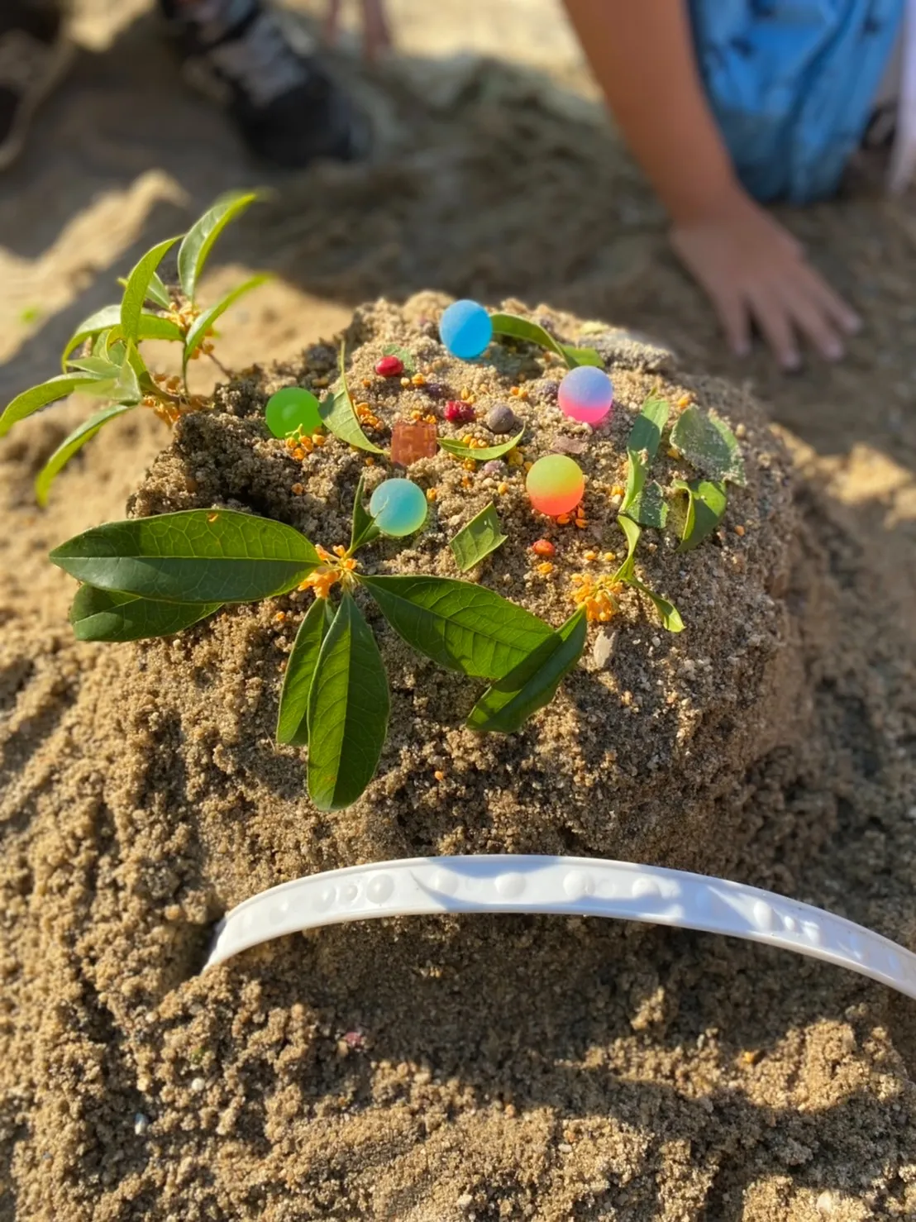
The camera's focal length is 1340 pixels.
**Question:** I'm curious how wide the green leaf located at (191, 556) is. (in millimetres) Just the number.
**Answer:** 27

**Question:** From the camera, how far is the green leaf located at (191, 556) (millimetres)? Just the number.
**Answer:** 405

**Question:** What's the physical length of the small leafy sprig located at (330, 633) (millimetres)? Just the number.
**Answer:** 159

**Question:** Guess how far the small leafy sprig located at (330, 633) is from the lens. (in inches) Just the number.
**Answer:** 16.1

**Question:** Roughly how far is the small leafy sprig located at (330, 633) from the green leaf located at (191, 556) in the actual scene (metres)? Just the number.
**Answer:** 0.048

